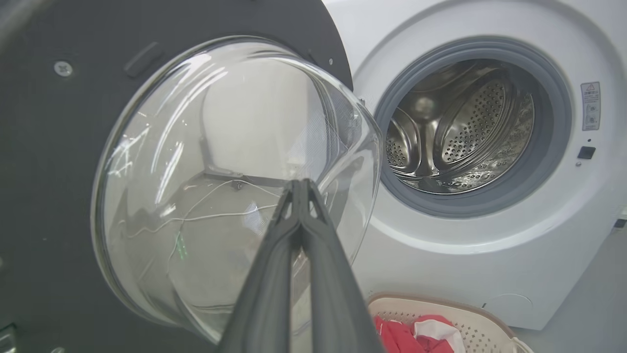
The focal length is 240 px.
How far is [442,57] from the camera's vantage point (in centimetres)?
39.6

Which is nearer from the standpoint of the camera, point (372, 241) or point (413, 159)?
point (372, 241)

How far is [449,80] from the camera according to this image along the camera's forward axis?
28.16 inches

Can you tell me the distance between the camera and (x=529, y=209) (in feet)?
1.507

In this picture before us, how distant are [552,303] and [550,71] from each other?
1.717ft

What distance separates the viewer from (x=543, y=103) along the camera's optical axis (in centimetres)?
39.6

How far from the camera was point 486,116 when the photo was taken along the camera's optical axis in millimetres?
743

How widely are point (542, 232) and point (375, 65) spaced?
18.33 inches

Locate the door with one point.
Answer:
(58, 147)

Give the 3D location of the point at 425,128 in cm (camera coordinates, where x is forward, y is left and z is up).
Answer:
(80.7, -38.8, 14.2)

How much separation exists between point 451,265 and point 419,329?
155 mm

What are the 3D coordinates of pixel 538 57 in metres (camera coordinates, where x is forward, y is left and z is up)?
(0.358, -0.359, 0.179)

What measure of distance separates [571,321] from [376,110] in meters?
0.805

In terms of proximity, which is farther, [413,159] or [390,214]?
[413,159]

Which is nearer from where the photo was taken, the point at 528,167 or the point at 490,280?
the point at 528,167

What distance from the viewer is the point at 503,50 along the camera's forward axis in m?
0.367

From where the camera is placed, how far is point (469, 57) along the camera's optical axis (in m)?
0.388

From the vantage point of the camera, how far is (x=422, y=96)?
2.518 feet
